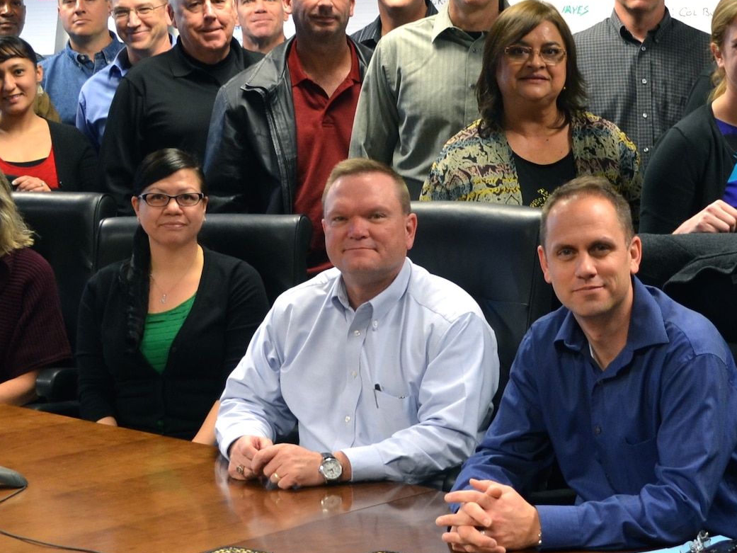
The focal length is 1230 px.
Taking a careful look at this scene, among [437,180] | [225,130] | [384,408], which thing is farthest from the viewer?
[225,130]

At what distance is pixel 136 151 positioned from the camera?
3929 mm

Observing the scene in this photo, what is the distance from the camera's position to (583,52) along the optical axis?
3453mm

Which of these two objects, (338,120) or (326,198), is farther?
(338,120)

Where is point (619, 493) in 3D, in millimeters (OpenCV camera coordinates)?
(421, 364, 2061)

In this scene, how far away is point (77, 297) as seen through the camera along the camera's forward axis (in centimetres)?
370

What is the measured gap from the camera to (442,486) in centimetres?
237

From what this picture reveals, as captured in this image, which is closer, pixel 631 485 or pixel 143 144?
pixel 631 485

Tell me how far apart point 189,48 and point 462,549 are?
100 inches

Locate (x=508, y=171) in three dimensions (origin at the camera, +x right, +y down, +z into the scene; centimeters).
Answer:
(33, -25, 288)

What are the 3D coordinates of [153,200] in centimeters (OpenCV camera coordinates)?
(-54, -19, 314)

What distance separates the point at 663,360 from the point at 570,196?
12.8 inches

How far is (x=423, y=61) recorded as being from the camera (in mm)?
3319

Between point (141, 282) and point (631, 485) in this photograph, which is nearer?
point (631, 485)

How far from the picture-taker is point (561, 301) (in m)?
2.21

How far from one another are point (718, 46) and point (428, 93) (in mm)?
857

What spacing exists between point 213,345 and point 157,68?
1236 millimetres

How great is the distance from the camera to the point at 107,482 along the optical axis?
2.24m

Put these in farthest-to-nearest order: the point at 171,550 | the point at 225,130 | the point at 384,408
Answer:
the point at 225,130
the point at 384,408
the point at 171,550

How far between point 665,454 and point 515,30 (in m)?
1.28

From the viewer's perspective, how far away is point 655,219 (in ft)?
8.68

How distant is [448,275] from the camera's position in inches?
106

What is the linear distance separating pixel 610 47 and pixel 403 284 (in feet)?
4.13
